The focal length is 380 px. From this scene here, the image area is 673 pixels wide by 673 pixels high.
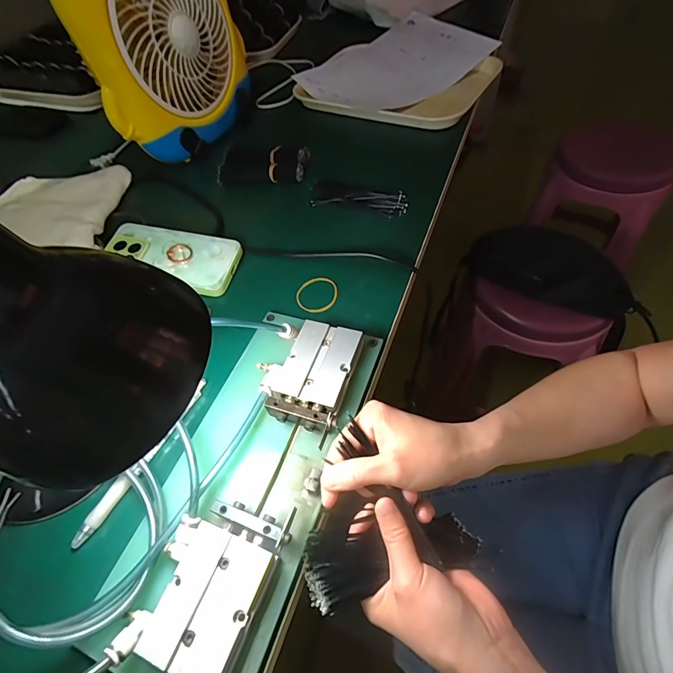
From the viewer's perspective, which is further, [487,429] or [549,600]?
[549,600]

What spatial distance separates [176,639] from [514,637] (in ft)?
0.661

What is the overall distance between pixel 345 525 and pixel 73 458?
0.179 meters

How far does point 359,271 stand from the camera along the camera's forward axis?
409mm

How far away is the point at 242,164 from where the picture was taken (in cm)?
53.3

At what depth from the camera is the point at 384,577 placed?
25.7 centimetres

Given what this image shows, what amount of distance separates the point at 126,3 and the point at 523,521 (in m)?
0.771

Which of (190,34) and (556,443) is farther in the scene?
(190,34)

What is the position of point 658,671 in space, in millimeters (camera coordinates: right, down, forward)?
(255, 266, 305)

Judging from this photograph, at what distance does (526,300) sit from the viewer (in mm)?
725

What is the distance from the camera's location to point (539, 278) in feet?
2.298

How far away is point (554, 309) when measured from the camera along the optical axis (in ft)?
2.338

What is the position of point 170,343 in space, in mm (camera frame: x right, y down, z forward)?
(-80, 3, 185)

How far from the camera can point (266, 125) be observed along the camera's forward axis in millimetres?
675

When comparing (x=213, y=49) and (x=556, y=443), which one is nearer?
(x=556, y=443)

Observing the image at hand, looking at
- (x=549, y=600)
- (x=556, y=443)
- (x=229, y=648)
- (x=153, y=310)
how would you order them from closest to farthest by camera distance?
(x=153, y=310) → (x=229, y=648) → (x=556, y=443) → (x=549, y=600)

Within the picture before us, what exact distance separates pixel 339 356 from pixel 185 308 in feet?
0.505

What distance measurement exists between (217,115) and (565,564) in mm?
754

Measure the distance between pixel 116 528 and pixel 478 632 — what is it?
0.262 meters

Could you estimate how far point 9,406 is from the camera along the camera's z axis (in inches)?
5.55

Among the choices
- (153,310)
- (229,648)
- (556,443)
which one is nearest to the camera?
(153,310)

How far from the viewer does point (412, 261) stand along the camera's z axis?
0.427m

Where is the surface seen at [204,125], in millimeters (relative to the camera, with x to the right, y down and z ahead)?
(-196, -313, 572)
